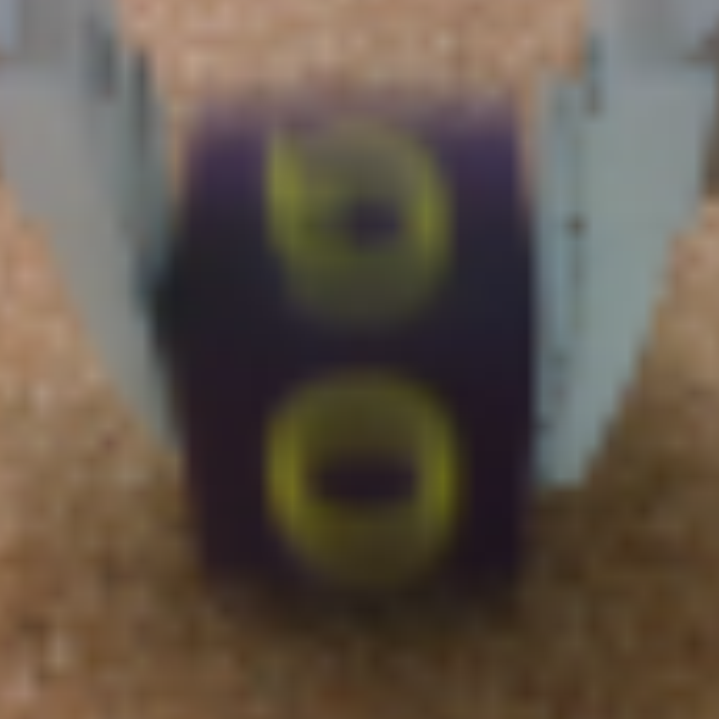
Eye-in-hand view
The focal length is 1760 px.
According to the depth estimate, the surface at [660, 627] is 18.5cm from the camera.
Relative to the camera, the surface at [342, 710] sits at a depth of 18.3cm.
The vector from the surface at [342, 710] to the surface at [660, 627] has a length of 3.5cm.
